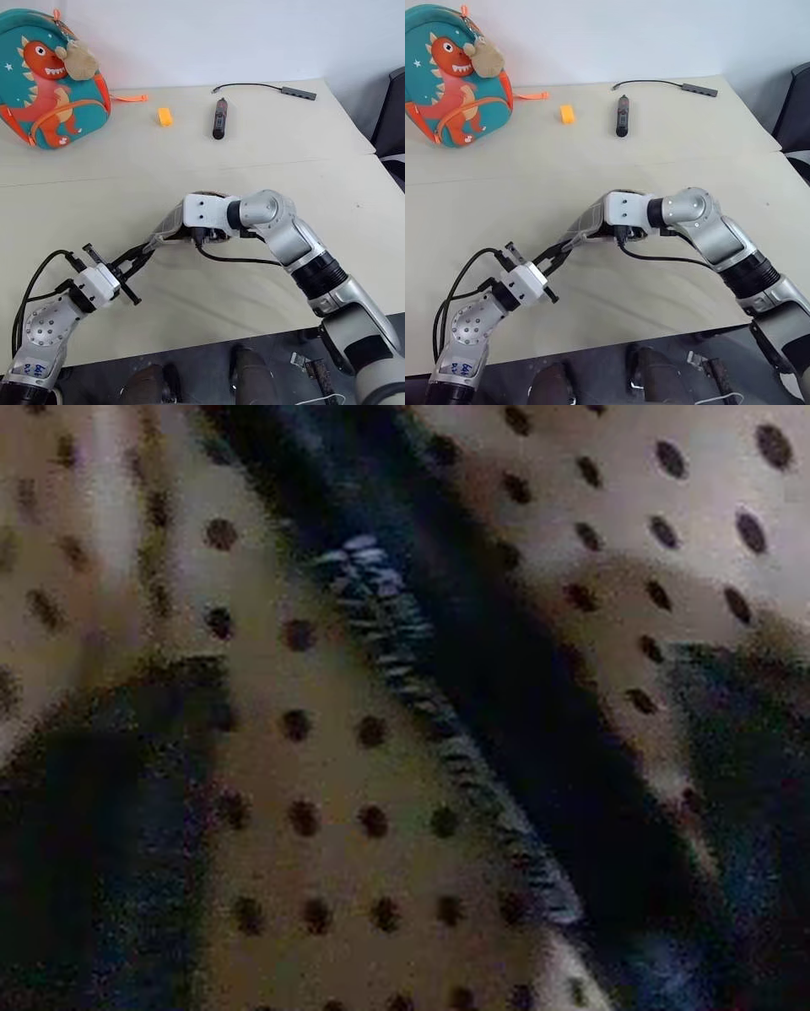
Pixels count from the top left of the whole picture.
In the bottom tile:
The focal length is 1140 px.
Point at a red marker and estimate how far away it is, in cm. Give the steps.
Location: (358, 524)
Opposite edges: (337, 600), (467, 512)
Apparent span = √((467 - 337)² + (600 - 512)²) = 157 px
Real span ≈ 1.6 cm
Depth = focal length · real span / apparent span = 1140 · 1.6 / 157 = 11.6 cm
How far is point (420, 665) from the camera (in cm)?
11.2
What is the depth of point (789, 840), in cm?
8.2
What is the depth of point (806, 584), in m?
0.097
